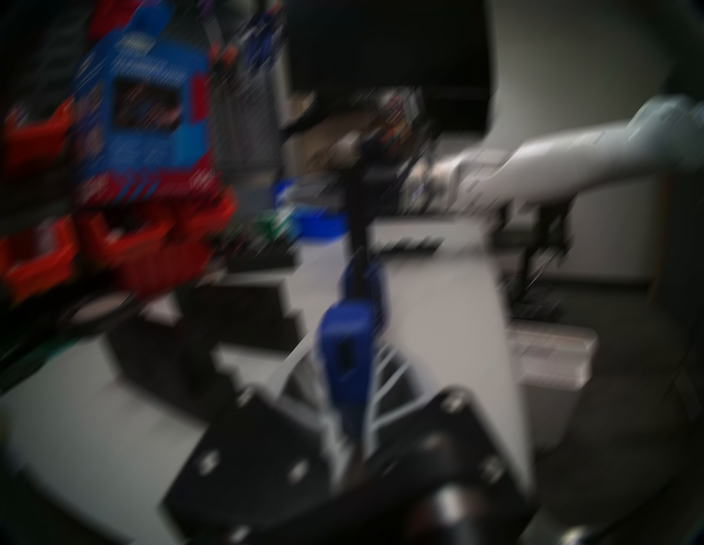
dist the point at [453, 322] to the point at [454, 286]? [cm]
~9.3 centimeters
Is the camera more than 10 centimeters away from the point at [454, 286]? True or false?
true
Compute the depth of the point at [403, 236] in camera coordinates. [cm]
~63.8 centimeters
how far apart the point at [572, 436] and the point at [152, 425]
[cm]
~133.0 centimeters
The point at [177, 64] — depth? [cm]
~32.5 centimeters
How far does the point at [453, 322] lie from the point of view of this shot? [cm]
~25.9 centimeters
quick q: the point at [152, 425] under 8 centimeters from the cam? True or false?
false
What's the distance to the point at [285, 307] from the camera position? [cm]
~24.7 centimeters
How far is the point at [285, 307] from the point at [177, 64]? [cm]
~40.5 centimeters
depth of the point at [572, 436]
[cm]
~85.4 centimeters
